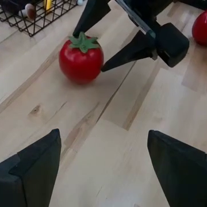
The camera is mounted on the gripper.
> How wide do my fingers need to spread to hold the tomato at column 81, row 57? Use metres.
Around 0.062 metres, I'd say.
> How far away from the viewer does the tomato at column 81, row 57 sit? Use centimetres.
Roughly 25.6 centimetres from the viewpoint.
